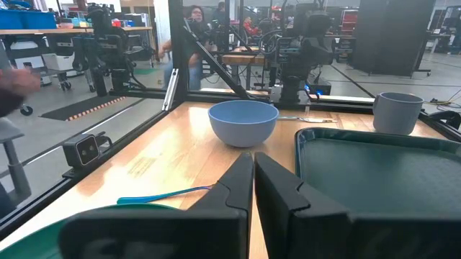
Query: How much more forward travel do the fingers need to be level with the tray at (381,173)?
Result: 0.254 meters from the fingertips.
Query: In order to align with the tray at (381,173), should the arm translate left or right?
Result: Right, judging by the image.
